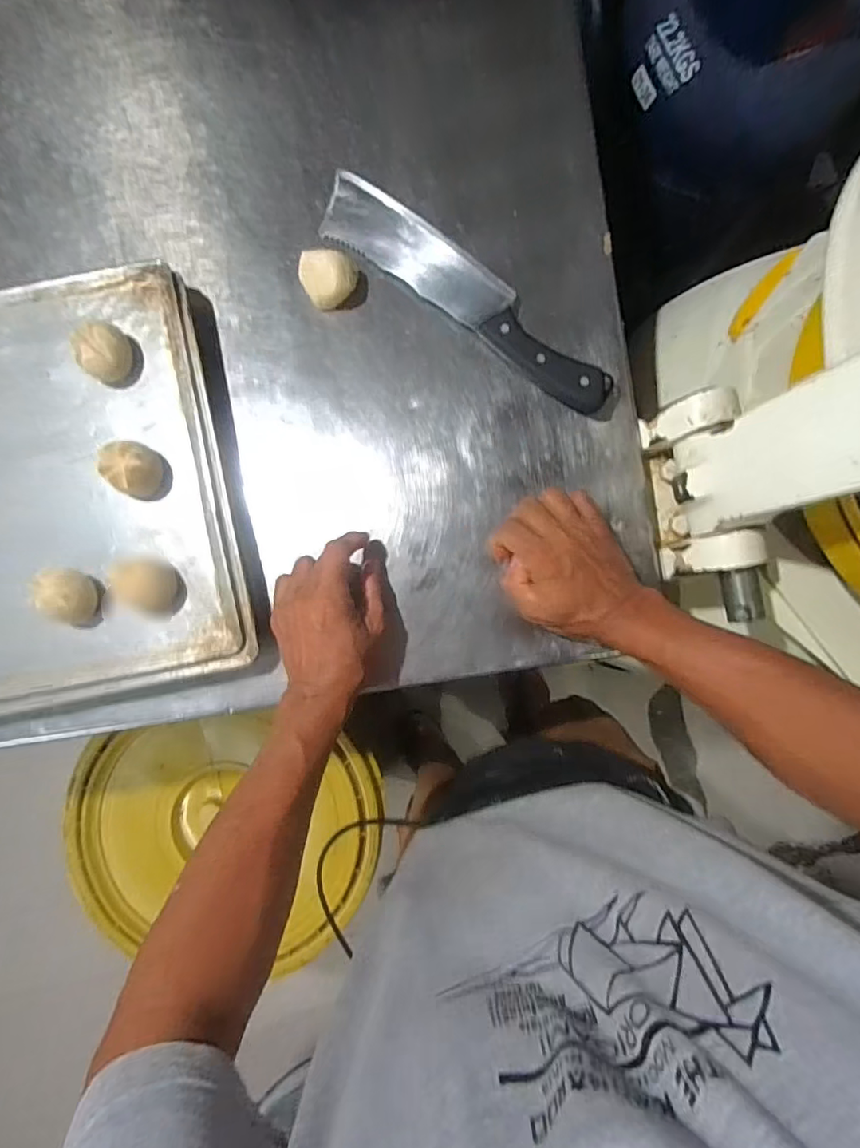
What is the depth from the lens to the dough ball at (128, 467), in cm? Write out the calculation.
Opposite edges: (97, 471), (167, 471)
True span across the view ≈ 5.6 cm
Span in the image = 167 - 97 = 70 px
Focal length ≈ 550 px
Distance = focal length × true span / span in the image = 550 × 5.6 / 70 = 44.0 cm
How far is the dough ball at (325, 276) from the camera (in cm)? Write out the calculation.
Opposite edges: (329, 248), (329, 312)
True span across the view ≈ 5.5 cm
Span in the image = 312 - 248 = 64 px
Distance = focal length × true span / span in the image = 550 × 5.5 / 64 = 47.3 cm
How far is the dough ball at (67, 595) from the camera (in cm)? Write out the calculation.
Opposite edges: (30, 596), (102, 596)
True span across the view ≈ 5.8 cm
Span in the image = 102 - 30 = 72 px
Distance = focal length × true span / span in the image = 550 × 5.8 / 72 = 44.3 cm
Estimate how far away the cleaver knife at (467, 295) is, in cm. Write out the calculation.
Opposite edges: (329, 198), (613, 395)
True span across the view ≈ 29.6 cm
Span in the image = √((613 - 329)² + (395 - 198)²) = 346 px
Distance = focal length × true span / span in the image = 550 × 29.6 / 346 = 47.1 cm
